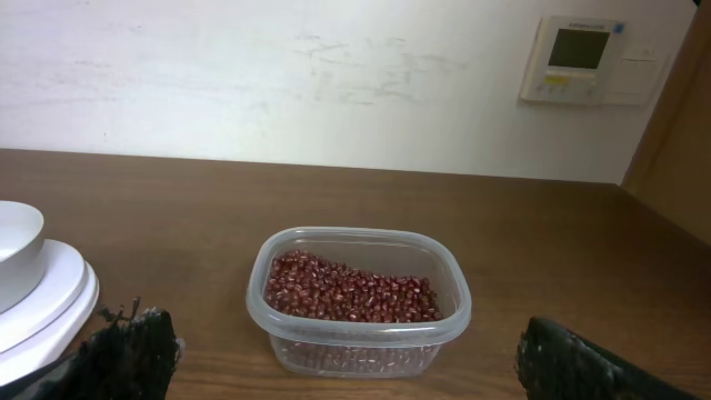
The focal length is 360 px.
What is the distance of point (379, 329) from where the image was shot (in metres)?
0.234

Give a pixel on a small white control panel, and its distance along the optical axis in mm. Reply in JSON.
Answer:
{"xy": [583, 58], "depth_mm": 564}

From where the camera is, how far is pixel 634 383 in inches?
2.37

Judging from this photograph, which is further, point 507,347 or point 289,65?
point 289,65

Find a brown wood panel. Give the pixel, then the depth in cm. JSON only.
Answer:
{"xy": [679, 145], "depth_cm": 56.9}

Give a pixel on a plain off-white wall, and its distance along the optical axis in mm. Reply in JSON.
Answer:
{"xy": [278, 77], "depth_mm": 567}

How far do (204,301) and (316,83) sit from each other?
376 mm

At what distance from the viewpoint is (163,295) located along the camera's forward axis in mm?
338

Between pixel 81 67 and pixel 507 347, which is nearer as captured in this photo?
pixel 507 347

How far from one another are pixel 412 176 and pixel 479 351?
1.192ft

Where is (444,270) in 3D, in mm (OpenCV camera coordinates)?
(77, 59, 299)

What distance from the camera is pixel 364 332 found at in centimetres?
23.2

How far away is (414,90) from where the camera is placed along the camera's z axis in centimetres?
58.4

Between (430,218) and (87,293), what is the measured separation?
395 mm

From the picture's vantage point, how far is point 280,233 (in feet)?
1.012

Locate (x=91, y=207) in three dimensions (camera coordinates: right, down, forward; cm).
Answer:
(-33.8, 1.1, 46.3)

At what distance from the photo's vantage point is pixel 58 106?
576 millimetres

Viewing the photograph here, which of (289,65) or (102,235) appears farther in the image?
(289,65)

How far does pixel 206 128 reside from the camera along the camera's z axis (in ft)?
1.975

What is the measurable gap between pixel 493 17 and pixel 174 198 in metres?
0.535
